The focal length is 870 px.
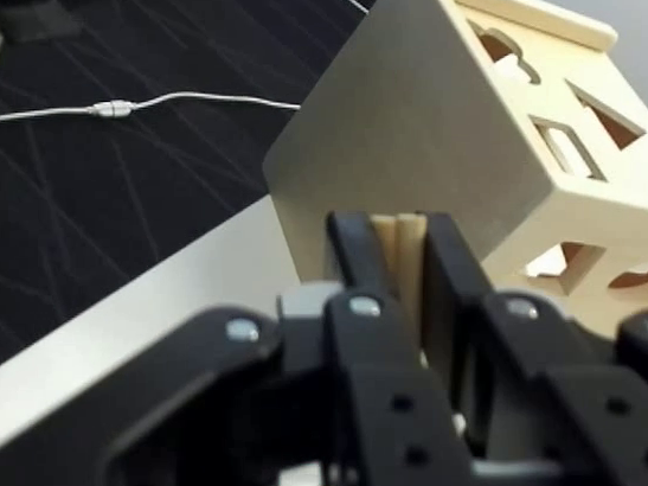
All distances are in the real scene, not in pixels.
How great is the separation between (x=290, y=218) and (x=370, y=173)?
0.06 metres

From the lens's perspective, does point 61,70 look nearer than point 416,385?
No

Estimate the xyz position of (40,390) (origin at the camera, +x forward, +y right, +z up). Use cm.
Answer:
(31.2, -10.3, -5.4)

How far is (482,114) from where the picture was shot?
0.35 meters

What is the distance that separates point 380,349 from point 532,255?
238mm

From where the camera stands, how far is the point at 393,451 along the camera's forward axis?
0.09m

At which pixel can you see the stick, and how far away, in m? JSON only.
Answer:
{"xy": [410, 266], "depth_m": 0.166}

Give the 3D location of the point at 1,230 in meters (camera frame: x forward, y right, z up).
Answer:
(1.354, -0.517, 0.019)

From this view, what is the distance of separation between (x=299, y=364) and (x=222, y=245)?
0.29m

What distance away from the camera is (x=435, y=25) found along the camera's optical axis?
1.234 ft

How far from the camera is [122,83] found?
1.78 meters

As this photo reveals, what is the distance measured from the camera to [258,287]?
0.41 m

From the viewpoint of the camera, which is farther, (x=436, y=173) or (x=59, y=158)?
(x=59, y=158)

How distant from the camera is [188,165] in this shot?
1.72 meters

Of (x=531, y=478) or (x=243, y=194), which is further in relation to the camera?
(x=243, y=194)

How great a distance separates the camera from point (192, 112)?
6.010 feet

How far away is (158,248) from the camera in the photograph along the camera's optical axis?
1.52 m

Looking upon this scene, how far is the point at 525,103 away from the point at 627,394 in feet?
0.96
